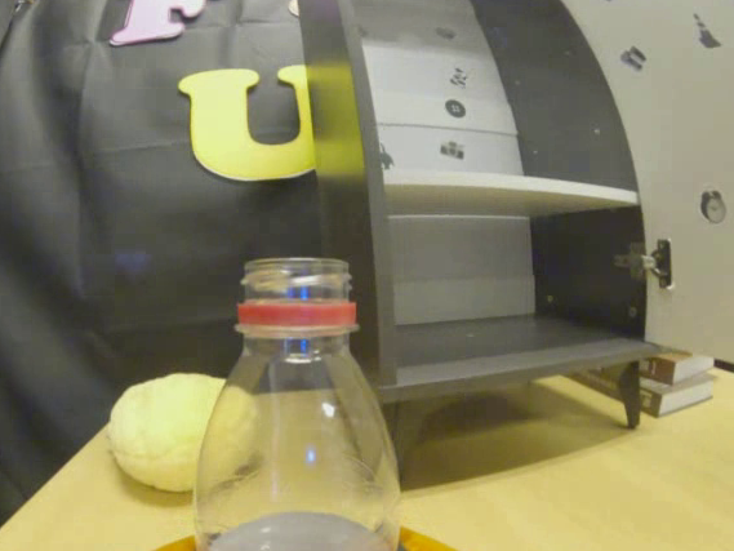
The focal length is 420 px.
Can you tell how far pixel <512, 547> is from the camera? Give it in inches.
Depth: 10.6 in.
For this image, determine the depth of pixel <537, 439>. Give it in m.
Its depth is about 0.481 m.
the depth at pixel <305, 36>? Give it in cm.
Its depth is about 66.1 cm.
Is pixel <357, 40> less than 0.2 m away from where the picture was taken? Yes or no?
no
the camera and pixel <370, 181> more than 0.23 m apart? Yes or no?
yes
